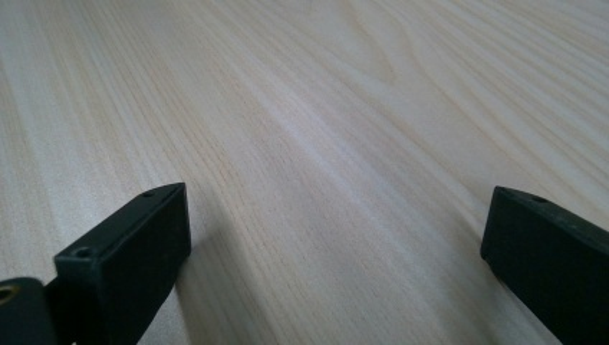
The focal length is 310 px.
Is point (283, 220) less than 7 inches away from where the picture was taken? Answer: Yes.
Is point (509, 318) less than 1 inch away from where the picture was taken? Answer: No.
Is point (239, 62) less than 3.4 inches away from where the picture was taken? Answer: No.
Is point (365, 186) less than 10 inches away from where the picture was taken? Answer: Yes.
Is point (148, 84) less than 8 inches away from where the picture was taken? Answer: Yes.
